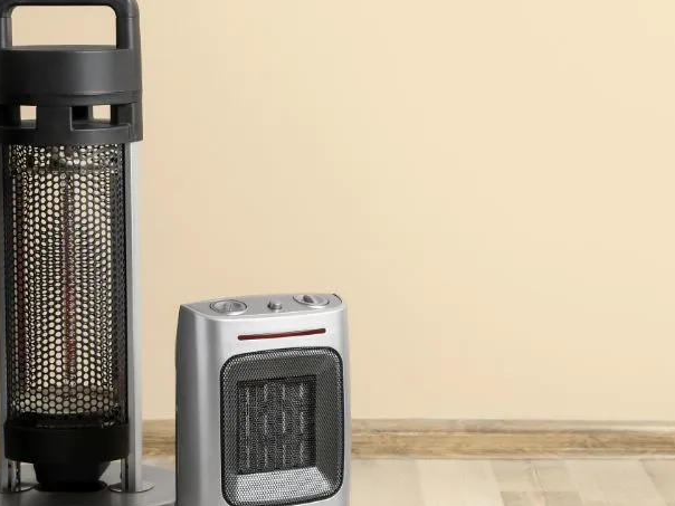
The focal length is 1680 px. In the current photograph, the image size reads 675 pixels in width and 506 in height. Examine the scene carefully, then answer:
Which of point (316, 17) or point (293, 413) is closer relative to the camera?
point (293, 413)

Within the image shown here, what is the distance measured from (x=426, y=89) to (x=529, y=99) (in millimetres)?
189

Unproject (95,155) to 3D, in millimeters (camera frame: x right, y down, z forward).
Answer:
(-370, -149, 2565)

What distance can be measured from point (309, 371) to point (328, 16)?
810 millimetres

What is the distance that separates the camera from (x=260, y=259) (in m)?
3.08

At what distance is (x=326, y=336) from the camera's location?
2486 millimetres

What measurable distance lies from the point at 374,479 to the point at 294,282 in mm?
396

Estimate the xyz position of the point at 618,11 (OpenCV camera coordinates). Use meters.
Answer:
(0.51, -0.44, 3.02)

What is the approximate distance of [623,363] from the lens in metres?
3.11

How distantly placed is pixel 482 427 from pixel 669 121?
2.17ft

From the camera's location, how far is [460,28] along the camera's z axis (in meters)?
3.03

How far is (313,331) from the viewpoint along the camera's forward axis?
2473 millimetres

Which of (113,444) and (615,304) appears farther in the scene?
(615,304)

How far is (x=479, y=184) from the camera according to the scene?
3067 millimetres

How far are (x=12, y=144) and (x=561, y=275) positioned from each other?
108 cm

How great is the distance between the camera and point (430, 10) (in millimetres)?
3022

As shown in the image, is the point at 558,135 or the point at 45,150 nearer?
the point at 45,150

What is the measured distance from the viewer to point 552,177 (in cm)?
307

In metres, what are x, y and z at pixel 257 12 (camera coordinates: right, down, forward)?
(-0.14, -0.43, 3.02)

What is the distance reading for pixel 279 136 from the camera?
3047 millimetres

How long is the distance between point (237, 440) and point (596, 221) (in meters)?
0.95
